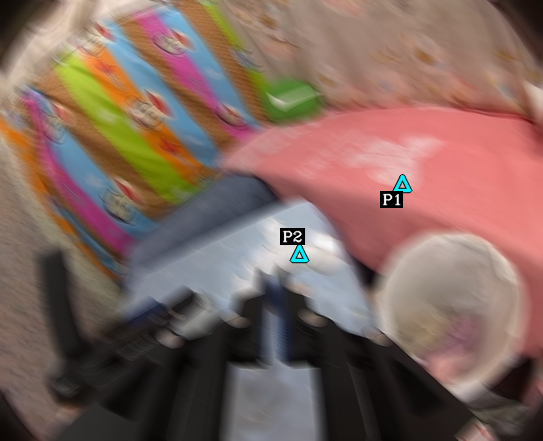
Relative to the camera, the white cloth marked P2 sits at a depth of 13.2 centimetres.
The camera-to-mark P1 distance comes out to 35.8 centimetres.
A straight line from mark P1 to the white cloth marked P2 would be 34.8 centimetres long.
